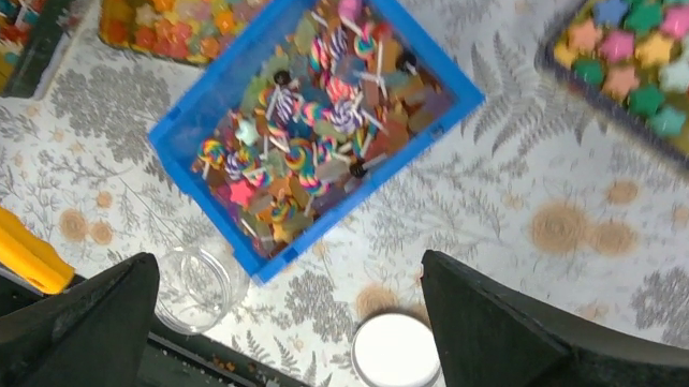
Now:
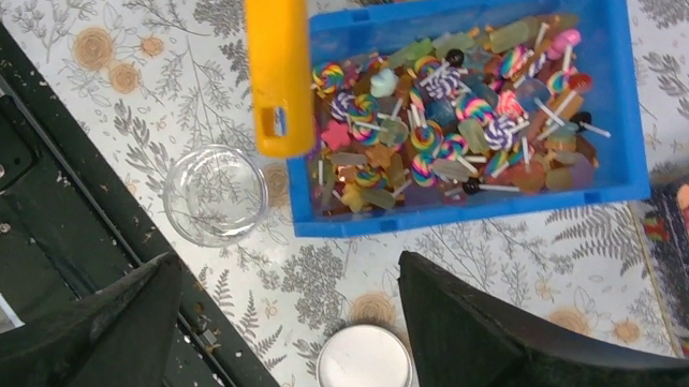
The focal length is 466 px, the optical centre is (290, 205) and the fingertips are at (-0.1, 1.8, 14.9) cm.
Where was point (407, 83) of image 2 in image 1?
[262, 120]
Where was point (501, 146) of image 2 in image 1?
[355, 126]
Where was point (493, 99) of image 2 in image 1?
[320, 95]
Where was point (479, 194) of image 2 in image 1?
[367, 174]
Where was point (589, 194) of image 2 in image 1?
[434, 127]
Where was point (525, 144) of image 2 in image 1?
[368, 113]
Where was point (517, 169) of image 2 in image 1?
[381, 136]
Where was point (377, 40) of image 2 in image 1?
[223, 101]
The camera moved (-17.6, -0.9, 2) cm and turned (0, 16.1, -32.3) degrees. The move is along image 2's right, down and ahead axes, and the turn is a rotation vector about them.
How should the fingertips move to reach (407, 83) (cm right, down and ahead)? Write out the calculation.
Same point in image 1: (262, 120)
Lens distortion: small
Corrected for the turn = (262, 120) rotated by (0, -16.1, 32.3) degrees = (186, 77)
Shift in x = 186 - 407 = -221 px
Pixels from centre = 186 - 290 = -104 px
Depth = (focal length × move right - pixels from centre × move ahead) / shift = (466 × (-17.6) - (-104) × 2) / (-221) = (-8201.6 - (-208)) / (-221) = -7993.6 / (-221) = 36.2 cm
Right of the camera = (x - centre x) × depth / focal length = (407 - 290) × 36.2 / 466 = 9.1 cm
Down from the camera = (y - centre y) × depth / focal length = (83 - 205) × 36.2 / 466 = -9.5 cm
From the fingertips = (right, down, depth) - fingertips = (9.1, -9.5, 36.2) - (-0.1, 1.8, 14.9) = (9.2, -11.3, 21.3) cm
Is that point where the fingertips would close? no
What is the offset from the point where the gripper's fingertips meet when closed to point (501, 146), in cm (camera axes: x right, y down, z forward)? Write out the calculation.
Same point in image 1: (355, 126)
Lens distortion: small
Corrected for the turn = (355, 126) rotated by (0, -16.1, 32.3) degrees = (262, 137)
Shift in x = 262 - 501 = -239 px
Pixels from centre = 262 - 290 = -28 px
Depth = (focal length × move right - pixels from centre × move ahead) / shift = (466 × (-17.6) - (-28) × 2) / (-239) = (-8201.6 - (-56)) / (-239) = -8145.6 / (-239) = 34.1 cm
Right of the camera = (x - centre x) × depth / focal length = (501 - 290) × 34.1 / 466 = 15.4 cm
Down from the camera = (y - centre y) × depth / focal length = (146 - 205) × 34.1 / 466 = -4.3 cm
From the fingertips = (right, down, depth) - fingertips = (15.4, -4.3, 34.1) - (-0.1, 1.8, 14.9) = (15.5, -6.1, 19.2) cm
Is that point where the fingertips would close? no
